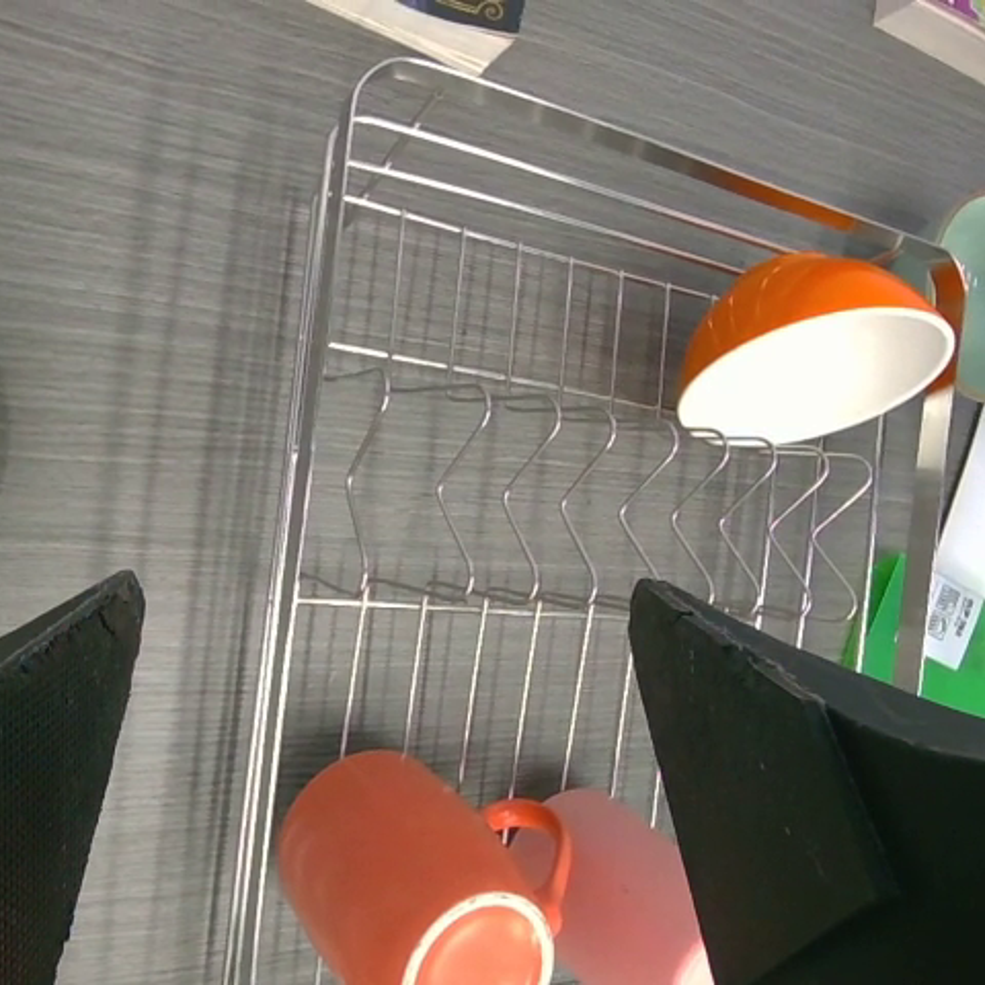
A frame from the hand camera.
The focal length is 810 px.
Operator: If a cursor that belongs on the pink cup sat on the orange mug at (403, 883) instead, which way would it be off, left or right?
Robot: left
Operator: In the camera's view, shifting the gripper which way, right or left, would widen the sideways gap to the pink cup?
Robot: left
